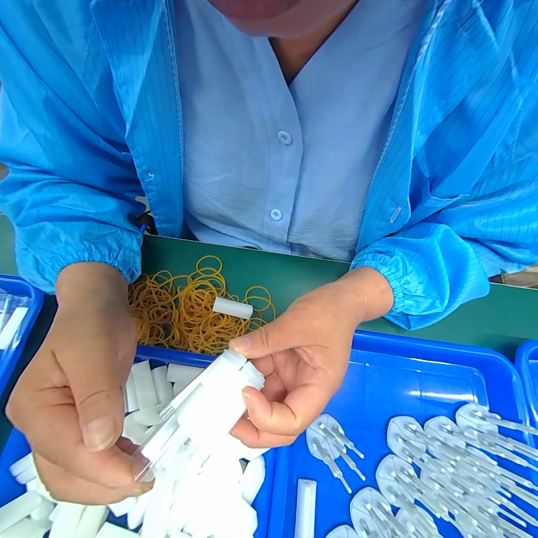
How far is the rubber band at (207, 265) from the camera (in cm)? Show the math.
Edges: (195, 265), (222, 265)
True size ≈ 3.6 cm
Size in pixels = 222 - 195 = 27 px
Focal length ≈ 230 px
Distance from the camera = focal length × true size / size in pixels = 230 × 3.6 / 27 = 30.7 cm
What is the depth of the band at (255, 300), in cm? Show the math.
Edges: (247, 289), (270, 306)
True size ≈ 3.7 cm
Size in pixels = √((270 - 247)² + (306 - 289)²) = 29 px
Distance from the camera = focal length × true size / size in pixels = 230 × 3.7 / 29 = 29.3 cm
